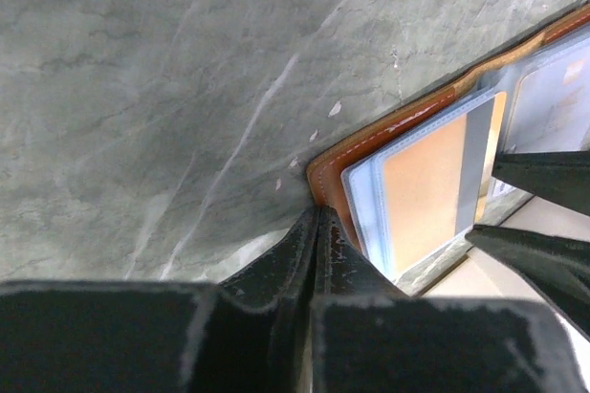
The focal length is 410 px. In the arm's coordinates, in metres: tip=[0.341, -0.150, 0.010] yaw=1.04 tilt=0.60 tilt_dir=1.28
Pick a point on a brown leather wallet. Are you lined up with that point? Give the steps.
Brown leather wallet: at (367, 140)
Spot straight below the gripper: (316, 210)
Offset right in the picture ~ 0.017 m
Offset up in the picture ~ 0.030 m
Picture right, in the arm's axes = (cos(yaw), sin(yaw)) = (cos(1.04), sin(1.04)) = (0.506, 0.862)
Picture up, in the arm's axes = (-sin(yaw), cos(yaw)) = (-0.862, 0.506)
Move = offset right * picture right + offset up * picture up = 0.017 * (0.506, 0.862) + 0.030 * (-0.862, 0.506) = (-0.017, 0.030) m
Goal = tip + move = (0.341, -0.150) + (-0.017, 0.030) = (0.324, -0.120) m
Distance to move = sqrt((-0.017)**2 + 0.030**2) = 0.034 m
Lined up (within 0.02 m)? 0.034 >= 0.02, so no
